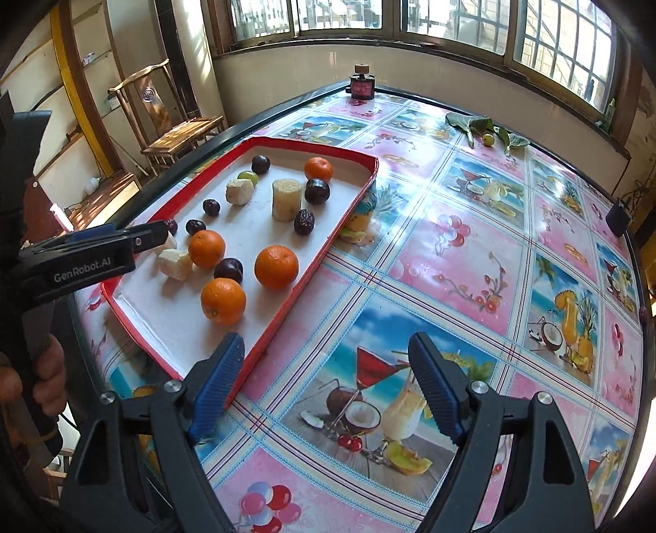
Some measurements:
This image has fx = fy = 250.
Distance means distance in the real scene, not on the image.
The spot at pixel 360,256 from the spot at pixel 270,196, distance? That's roughly 13.0 cm.
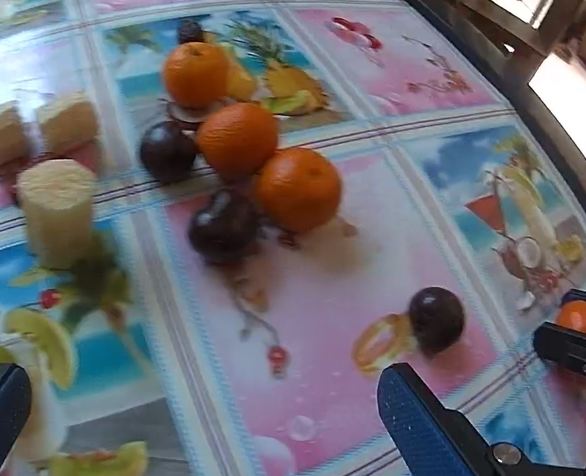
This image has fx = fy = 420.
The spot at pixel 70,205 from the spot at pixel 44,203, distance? That's roughly 1.0 cm.
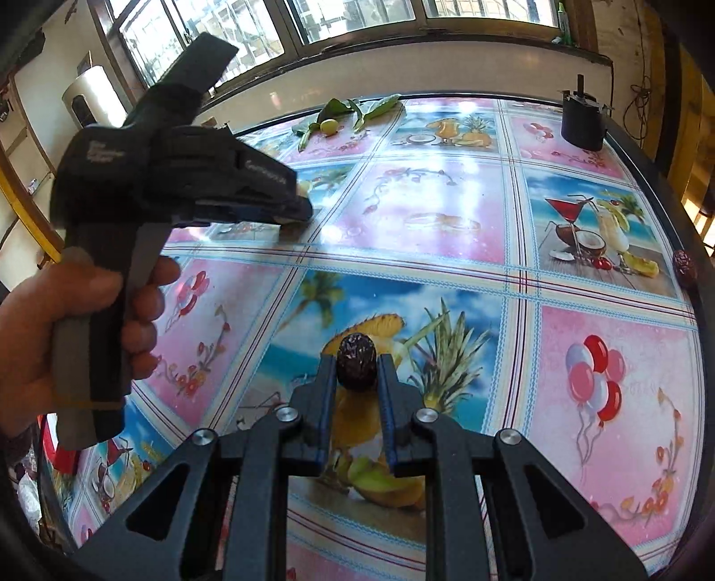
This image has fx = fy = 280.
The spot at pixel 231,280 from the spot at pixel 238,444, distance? That's roughly 15.8 cm.
